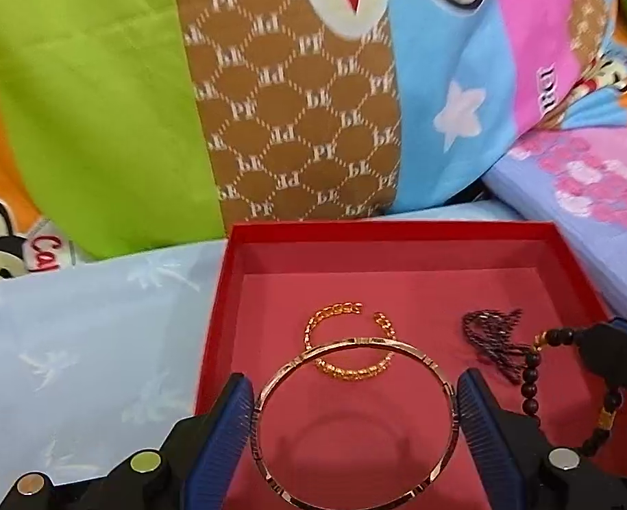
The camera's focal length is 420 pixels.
What's the depth to the point at (340, 378)? (in m) No need to be exact. -> 0.25 m
How far is the point at (340, 378) from the point at (595, 11)? (in m) No need to be exact. -> 0.51 m
Which is farther away in this picture, the point at (370, 299) or the point at (479, 165)? -> The point at (479, 165)
Between the point at (595, 11) and the point at (467, 73), which is nearer the lens? -> The point at (467, 73)
